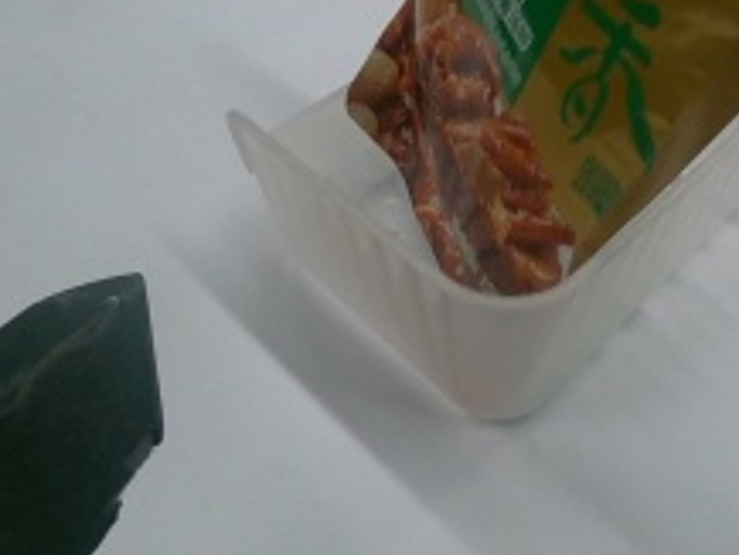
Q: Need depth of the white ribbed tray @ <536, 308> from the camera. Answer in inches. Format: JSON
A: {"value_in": 7.2}
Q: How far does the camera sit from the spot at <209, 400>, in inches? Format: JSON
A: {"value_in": 11.1}
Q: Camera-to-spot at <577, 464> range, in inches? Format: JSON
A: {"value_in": 9.9}
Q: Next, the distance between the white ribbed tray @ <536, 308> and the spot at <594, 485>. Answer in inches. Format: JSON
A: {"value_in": 3.7}
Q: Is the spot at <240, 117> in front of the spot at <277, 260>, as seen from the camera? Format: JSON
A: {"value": true}
